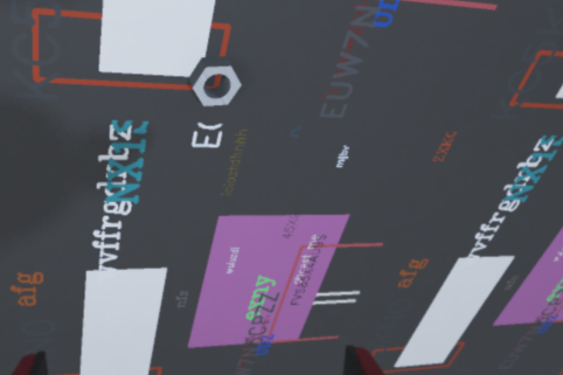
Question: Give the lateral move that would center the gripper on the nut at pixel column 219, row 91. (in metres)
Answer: 0.016 to the right

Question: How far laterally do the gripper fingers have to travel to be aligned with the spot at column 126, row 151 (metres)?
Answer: 0.043 to the left

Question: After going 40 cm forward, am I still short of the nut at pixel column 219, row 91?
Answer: no

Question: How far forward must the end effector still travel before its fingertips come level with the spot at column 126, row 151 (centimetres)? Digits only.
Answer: 24.5

